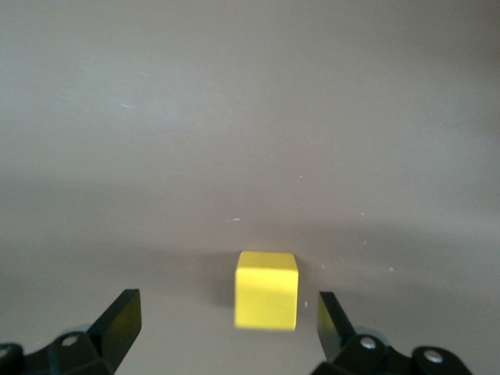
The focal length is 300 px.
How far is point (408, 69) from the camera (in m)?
0.26
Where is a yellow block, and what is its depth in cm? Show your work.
Position in the image: (266, 277)
Opposite edges: (264, 328), (268, 251)
Size in the image = √((268 - 264)² + (328 - 251)²) = 77 px
Real size ≈ 6.6 cm
Distance = focal length · real size / size in the image = 300 · 6.6 / 77 = 25.7 cm
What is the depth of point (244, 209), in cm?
28.6
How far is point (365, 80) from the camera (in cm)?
26.7
